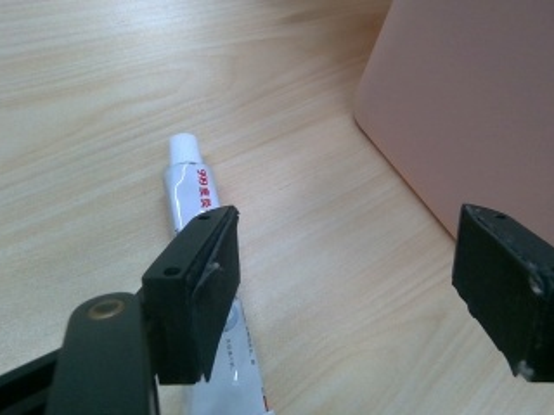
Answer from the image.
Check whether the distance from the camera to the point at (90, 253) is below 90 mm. nope
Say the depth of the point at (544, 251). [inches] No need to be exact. The camera is 3 in from the point at (544, 251).
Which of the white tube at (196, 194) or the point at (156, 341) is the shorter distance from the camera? That's the point at (156, 341).
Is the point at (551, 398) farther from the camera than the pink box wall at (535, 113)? yep
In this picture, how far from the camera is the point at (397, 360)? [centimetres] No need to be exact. Maybe 16 cm.
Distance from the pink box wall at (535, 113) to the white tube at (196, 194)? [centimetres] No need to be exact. I'd say 13 cm.
